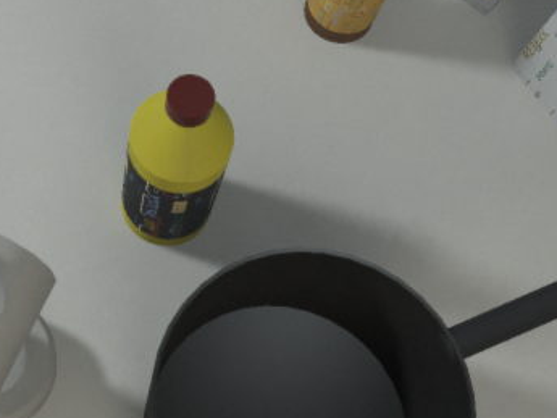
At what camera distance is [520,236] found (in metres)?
0.795

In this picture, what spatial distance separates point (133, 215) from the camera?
0.707 metres

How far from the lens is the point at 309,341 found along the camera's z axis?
72.3 cm

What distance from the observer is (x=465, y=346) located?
626 millimetres

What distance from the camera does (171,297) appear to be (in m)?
0.718

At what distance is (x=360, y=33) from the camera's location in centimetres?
82.8

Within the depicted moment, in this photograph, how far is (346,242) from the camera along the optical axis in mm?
764

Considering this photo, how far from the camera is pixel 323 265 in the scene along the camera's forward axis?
649mm

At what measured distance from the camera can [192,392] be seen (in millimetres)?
690
